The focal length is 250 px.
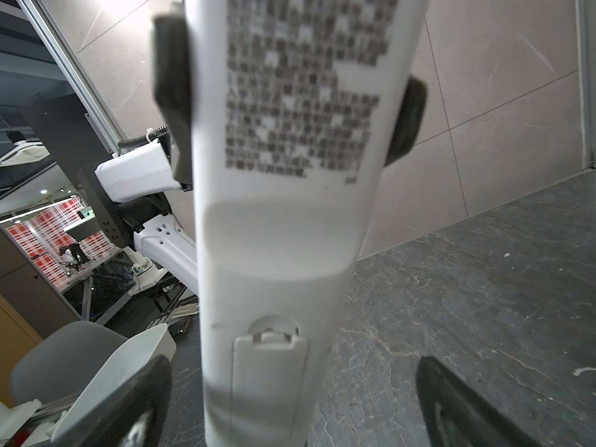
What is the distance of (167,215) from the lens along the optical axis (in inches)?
16.20

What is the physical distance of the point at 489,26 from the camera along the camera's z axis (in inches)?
20.87

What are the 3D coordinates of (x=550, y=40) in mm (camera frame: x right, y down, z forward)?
(527, -357, 530)

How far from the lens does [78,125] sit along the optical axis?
664 mm

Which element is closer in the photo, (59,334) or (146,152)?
(146,152)

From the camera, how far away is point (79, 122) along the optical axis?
665 mm

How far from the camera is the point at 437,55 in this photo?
55.5cm

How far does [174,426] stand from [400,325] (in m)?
0.40

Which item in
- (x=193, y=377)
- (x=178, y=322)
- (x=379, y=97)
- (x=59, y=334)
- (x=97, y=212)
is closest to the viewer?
(x=379, y=97)

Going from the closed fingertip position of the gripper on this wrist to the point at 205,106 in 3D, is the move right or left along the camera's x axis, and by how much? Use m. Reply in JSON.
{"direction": "left", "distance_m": 0.017}

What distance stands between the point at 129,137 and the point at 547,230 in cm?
92.3

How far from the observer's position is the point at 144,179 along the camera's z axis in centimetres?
30.3

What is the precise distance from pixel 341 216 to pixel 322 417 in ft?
1.23

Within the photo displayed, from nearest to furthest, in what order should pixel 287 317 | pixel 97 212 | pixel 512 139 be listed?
pixel 287 317
pixel 97 212
pixel 512 139

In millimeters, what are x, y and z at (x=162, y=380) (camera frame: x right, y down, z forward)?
(-42, 46, 78)

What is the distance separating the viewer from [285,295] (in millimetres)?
71

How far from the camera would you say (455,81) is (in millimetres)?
568

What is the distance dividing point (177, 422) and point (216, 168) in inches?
3.17

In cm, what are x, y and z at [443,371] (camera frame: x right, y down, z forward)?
(4.6, 4.3, 7.8)

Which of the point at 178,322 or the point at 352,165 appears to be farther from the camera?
the point at 178,322

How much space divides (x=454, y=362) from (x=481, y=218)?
350 millimetres

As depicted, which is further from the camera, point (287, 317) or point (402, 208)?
point (402, 208)

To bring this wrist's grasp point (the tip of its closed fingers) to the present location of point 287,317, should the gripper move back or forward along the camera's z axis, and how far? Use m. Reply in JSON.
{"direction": "back", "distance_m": 0.019}

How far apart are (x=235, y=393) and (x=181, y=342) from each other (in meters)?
0.68

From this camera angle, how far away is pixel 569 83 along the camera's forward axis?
1.805 ft

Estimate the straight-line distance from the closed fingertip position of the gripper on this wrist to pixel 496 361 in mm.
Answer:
342

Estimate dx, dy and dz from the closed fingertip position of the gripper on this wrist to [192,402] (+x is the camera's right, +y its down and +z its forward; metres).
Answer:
(-0.192, 0.257, 0.364)
